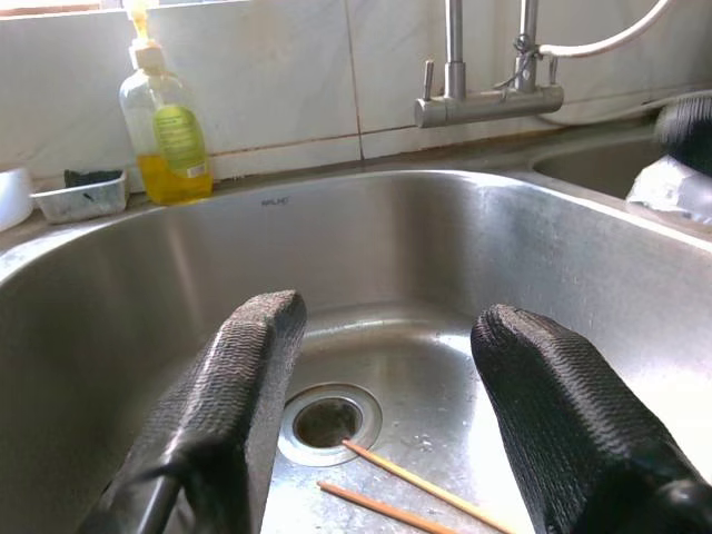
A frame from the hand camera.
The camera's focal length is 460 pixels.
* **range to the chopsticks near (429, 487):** 358 mm
